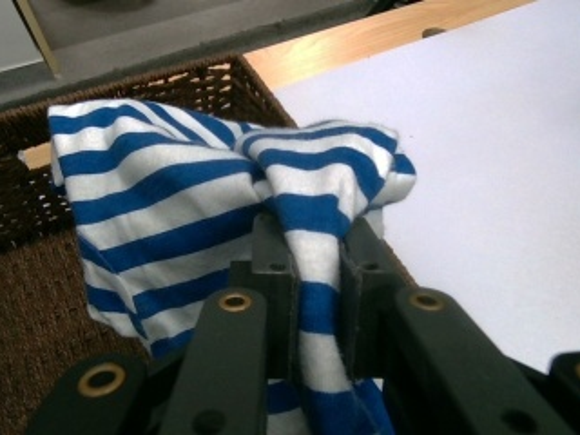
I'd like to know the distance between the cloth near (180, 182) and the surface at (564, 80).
Around 56.2 cm

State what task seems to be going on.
A gripper appears to be picking up or placing a striped cloth at a woven basket.

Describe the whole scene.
A dark gripper holds a bunched-up blue and white striped cloth over a brown woven basket. To the right is a large white surface, with a strip of light wood visible behind it. A grey area is visible at the top of the picture.

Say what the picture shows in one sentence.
The picture shows a dark gripper pinching a blue and white striped cloth beside a white surface, with a brown woven basket underneath.

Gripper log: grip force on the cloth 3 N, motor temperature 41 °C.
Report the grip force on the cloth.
The grip force on the cloth is 3 N.

